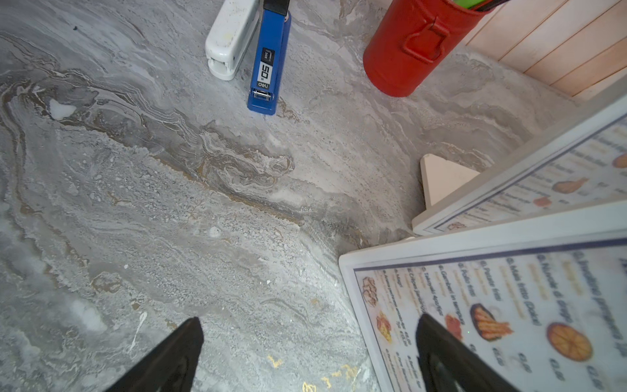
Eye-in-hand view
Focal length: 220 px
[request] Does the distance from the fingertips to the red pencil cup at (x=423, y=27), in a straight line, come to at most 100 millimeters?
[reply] No
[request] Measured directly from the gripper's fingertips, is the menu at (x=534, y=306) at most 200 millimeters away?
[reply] Yes
